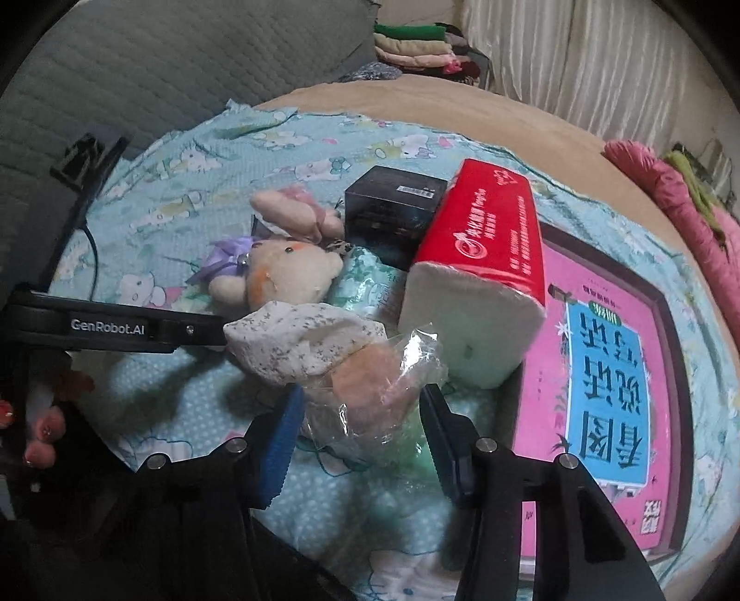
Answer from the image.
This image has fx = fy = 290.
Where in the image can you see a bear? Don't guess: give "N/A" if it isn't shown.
(x=286, y=272)

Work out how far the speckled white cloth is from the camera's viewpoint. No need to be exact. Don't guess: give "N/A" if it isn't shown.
122 millimetres.

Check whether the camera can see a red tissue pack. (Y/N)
Y

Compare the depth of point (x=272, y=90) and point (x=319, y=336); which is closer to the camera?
Point (x=319, y=336), by the look of it.

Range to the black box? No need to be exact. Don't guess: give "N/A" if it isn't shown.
207 millimetres.

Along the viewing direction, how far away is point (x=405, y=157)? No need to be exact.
The depth is 397 millimetres.

